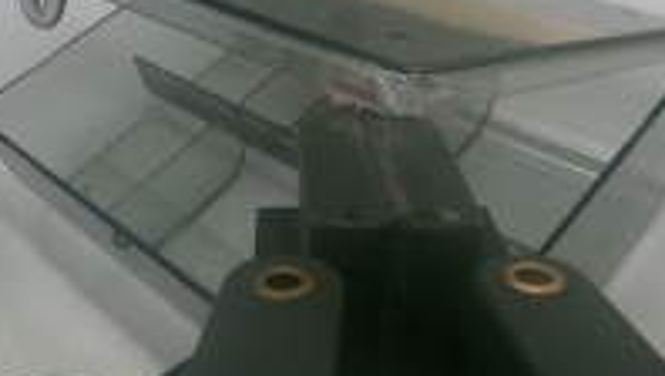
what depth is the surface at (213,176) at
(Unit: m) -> 0.253
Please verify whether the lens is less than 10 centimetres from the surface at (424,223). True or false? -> True
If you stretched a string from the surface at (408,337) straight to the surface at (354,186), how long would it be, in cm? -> 1.9
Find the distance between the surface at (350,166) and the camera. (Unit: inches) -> 3.7
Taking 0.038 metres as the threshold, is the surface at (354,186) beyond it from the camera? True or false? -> True
